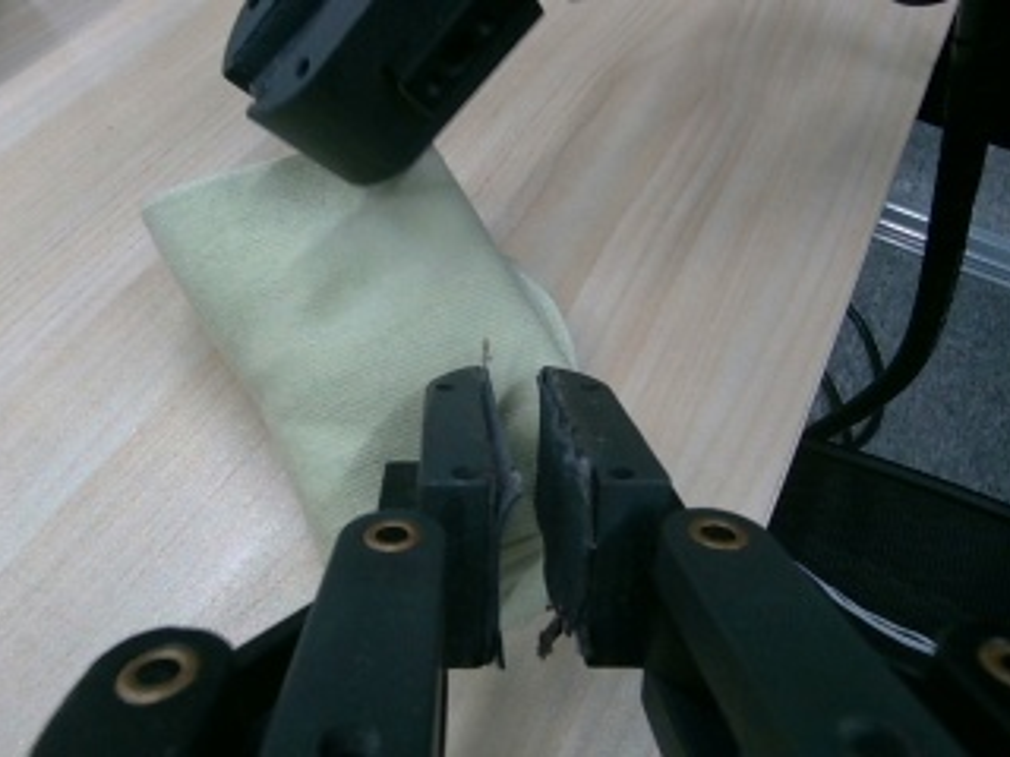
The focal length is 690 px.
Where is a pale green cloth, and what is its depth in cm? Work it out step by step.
Position in the image: (351, 285)
Edge pixels: (252, 390), (500, 253)
Span in the image = √((500 - 252)² + (390 - 253)²) = 283 px
Real span ≈ 4.4 cm
Depth = focal length · real span / span in the image = 690 · 4.4 / 283 = 10.7 cm
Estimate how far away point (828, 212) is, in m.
0.168
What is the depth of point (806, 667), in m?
0.050
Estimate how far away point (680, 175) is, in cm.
17.3
